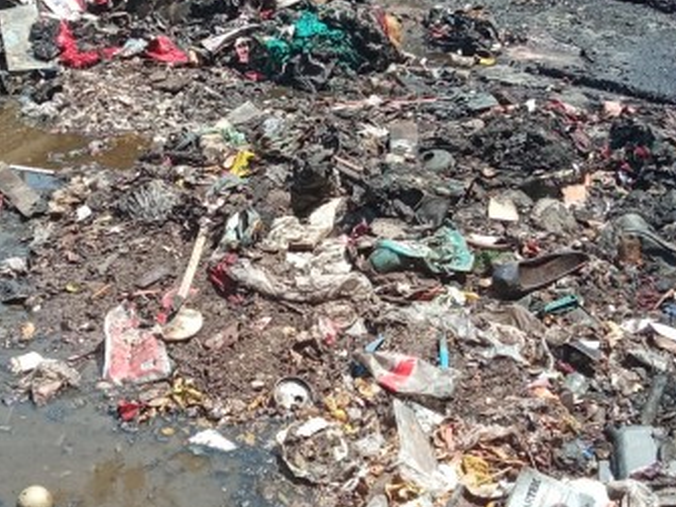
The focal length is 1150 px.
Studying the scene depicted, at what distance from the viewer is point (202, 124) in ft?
19.4

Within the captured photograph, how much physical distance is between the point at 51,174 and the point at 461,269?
2.16 meters

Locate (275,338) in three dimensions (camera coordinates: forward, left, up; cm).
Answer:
(399, 22, -29)

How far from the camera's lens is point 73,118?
6.09 meters

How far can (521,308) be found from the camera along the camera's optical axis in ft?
13.7

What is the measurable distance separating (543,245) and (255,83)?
8.19 feet

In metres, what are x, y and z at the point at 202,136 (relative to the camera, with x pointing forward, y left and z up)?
(5.57, 0.66, 0.57)

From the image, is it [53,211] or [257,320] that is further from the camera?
[53,211]

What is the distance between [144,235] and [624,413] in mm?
2005

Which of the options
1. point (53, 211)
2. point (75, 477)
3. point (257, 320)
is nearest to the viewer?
point (75, 477)

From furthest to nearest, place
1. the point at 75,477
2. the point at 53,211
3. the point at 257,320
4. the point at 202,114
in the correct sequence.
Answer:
the point at 202,114 → the point at 53,211 → the point at 257,320 → the point at 75,477

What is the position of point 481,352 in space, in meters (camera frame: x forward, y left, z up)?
(3.95, -0.47, -0.32)

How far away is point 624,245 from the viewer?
453 centimetres

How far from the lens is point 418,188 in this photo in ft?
15.5

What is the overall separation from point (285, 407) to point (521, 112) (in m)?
2.64

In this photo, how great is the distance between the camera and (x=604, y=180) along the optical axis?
5.15 metres

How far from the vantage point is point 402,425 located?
3.56 metres

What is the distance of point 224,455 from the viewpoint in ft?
11.7

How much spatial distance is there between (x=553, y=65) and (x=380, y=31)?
1.03 meters

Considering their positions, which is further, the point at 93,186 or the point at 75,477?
the point at 93,186

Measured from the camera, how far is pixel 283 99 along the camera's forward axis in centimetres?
627

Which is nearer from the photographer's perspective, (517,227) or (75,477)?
(75,477)

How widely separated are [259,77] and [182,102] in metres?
0.55
